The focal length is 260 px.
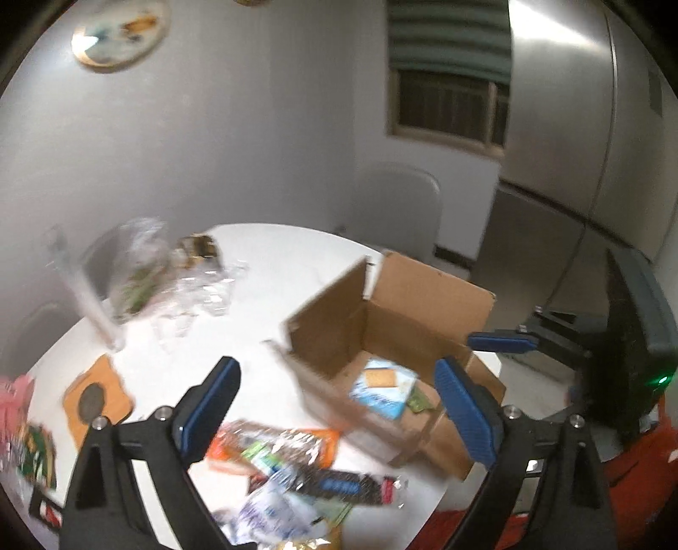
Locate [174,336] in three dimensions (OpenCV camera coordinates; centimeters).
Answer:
(-31.8, 9.7, 42.8)

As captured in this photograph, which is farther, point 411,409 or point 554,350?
point 411,409

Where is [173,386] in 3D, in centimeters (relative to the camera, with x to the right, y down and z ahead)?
(-27.5, 16.7, 34.8)

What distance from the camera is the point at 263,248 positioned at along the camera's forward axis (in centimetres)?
64.8

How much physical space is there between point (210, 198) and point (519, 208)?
1.37 metres

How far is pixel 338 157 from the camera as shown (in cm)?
176.9

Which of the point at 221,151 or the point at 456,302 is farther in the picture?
the point at 221,151

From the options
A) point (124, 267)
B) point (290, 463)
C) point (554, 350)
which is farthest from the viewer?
point (124, 267)

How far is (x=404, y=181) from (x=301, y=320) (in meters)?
0.97

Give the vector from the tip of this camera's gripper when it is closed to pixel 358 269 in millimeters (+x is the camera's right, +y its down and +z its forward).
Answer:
(23, -53, 151)

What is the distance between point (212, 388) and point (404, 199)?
109.3 centimetres

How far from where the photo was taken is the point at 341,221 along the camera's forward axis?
217.9cm

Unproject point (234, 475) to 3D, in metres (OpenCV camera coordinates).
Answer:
(-0.134, 0.247, 0.253)

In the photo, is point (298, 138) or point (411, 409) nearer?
point (411, 409)

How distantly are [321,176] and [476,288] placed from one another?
1.66 meters

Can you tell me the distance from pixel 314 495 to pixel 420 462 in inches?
5.60

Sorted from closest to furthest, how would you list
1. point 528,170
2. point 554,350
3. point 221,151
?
point 554,350, point 528,170, point 221,151

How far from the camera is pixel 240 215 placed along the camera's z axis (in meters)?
1.30

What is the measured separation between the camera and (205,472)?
0.25 meters

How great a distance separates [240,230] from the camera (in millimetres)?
728

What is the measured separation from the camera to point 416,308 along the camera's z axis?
11.97 inches

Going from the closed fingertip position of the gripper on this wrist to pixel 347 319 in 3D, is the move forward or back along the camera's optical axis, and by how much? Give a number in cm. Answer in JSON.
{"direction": "forward", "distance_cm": 18.1}

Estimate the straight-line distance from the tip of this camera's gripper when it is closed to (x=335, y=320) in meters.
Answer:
0.16

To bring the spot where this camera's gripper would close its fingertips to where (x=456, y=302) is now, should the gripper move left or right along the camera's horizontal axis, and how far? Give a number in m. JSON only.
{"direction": "right", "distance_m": 0.138}

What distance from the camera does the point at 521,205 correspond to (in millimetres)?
789

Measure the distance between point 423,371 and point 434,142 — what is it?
1.75 metres

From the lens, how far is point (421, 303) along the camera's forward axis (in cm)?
30.1
